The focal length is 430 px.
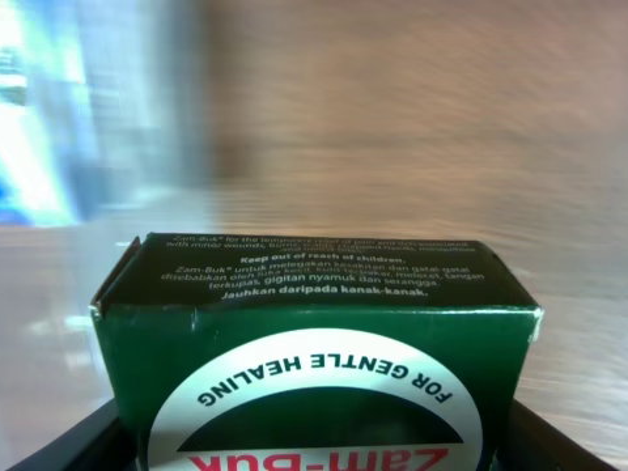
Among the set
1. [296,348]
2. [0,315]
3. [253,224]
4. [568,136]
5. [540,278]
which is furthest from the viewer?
[0,315]

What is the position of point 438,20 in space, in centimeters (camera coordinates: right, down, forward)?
(5.2, -8.9, 17.3)

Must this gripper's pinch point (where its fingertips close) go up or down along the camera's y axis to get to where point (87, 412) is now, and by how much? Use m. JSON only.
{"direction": "down", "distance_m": 0.090}

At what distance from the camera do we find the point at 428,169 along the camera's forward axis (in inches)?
7.61

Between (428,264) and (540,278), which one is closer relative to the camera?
(428,264)

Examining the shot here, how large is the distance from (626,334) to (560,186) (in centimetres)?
8.0

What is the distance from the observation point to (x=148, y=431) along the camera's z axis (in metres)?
0.066

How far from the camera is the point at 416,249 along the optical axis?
7.4cm

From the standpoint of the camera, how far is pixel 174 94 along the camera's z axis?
211mm

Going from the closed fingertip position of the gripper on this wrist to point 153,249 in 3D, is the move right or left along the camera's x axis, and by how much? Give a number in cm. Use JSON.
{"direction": "left", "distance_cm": 2.9}

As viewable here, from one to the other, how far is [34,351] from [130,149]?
0.558ft

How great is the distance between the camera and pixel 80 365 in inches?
11.28

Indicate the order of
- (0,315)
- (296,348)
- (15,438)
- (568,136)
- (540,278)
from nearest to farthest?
(296,348), (568,136), (540,278), (0,315), (15,438)

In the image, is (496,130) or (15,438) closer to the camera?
(496,130)

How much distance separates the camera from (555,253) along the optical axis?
0.192 m

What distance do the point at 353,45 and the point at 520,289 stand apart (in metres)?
0.151

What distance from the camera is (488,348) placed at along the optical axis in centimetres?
6.2

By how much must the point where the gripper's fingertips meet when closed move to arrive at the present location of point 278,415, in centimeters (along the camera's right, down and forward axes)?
(-0.8, -0.7, -2.9)

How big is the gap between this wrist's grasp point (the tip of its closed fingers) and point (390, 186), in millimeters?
125

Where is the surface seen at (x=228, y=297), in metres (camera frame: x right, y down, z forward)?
(-0.012, 0.009, 0.060)

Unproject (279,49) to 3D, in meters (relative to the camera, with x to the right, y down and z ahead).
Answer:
(-0.016, -0.085, 0.192)

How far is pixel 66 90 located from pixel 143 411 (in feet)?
0.651

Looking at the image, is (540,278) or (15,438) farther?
(15,438)

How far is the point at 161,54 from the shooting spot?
0.206 m

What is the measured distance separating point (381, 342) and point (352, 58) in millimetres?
157

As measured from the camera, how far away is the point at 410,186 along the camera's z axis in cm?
19.8
